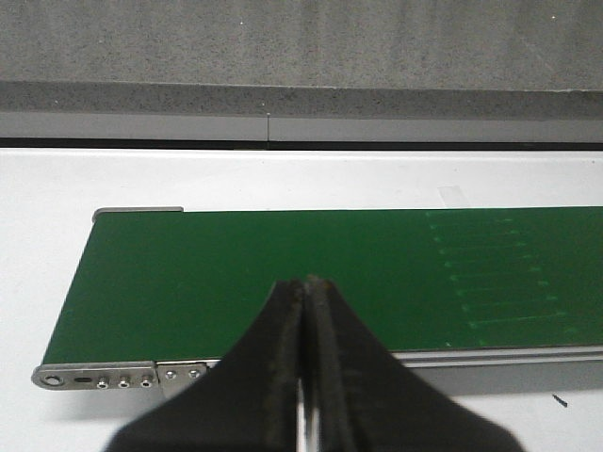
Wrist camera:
From where the picture was taken, pixel 165,55 is about 59.5 cm away.
The distance of pixel 448,289 from pixel 117,219 is about 29.1 cm.
Measured point to point, pixel 165,55 and pixel 31,28 are 20.2 cm apart.
